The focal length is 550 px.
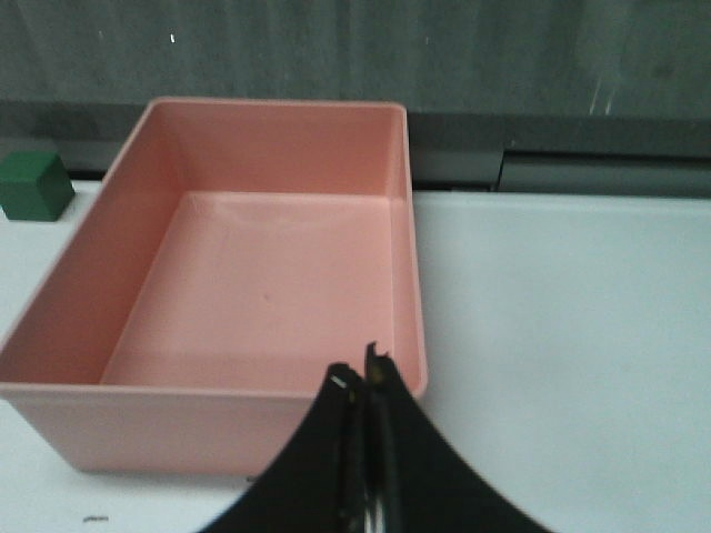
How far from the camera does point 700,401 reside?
403 millimetres

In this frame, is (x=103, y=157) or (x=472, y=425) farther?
(x=103, y=157)

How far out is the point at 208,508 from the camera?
1.131ft

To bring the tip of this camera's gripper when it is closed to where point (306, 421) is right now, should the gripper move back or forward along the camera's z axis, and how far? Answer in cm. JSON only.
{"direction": "back", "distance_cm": 2.8}

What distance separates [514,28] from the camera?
26.76 inches

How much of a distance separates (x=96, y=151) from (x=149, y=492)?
1.211ft

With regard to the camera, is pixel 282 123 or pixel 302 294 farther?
pixel 282 123

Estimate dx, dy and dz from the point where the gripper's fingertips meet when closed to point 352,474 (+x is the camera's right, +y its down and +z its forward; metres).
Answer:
(-0.003, 0.000, -0.036)

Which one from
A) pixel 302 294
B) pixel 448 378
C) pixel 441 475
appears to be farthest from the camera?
pixel 302 294

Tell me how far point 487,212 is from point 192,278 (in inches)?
11.78

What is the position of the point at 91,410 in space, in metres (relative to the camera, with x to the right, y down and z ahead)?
(-0.143, 0.086, 0.303)

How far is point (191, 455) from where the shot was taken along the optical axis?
1.114 feet

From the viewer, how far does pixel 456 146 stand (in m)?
0.56

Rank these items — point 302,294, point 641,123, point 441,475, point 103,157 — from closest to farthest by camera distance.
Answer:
point 441,475, point 302,294, point 641,123, point 103,157

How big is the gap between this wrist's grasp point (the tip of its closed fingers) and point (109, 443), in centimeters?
27.3

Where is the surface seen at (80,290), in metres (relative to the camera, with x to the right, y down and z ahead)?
(-0.188, 0.025, 0.383)

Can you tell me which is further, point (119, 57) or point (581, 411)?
point (119, 57)

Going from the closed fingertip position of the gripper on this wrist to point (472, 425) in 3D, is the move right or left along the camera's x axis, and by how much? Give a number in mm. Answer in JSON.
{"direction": "right", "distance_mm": 82}

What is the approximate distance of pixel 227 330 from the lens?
1.462 ft

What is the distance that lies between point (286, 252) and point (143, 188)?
137 millimetres

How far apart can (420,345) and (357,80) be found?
0.36 metres

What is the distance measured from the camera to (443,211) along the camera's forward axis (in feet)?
1.86

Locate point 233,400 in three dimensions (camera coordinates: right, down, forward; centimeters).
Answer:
(-6.2, 7.7, 29.0)

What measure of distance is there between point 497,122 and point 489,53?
13.6 cm

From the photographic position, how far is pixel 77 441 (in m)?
0.33

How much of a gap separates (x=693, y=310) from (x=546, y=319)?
0.422ft

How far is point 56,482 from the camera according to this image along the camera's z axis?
1.166ft
